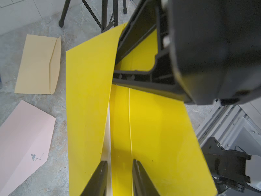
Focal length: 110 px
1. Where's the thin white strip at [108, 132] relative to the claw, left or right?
Hmm, left.
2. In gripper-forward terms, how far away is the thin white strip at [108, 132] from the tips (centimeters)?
The thin white strip at [108, 132] is 2.5 centimeters ahead.
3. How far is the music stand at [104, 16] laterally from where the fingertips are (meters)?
Looks like 0.053 meters left.
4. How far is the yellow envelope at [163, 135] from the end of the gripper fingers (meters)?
approx 0.044 meters
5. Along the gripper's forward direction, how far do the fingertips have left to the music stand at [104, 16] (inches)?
Roughly 15.4 inches ahead of the tips.
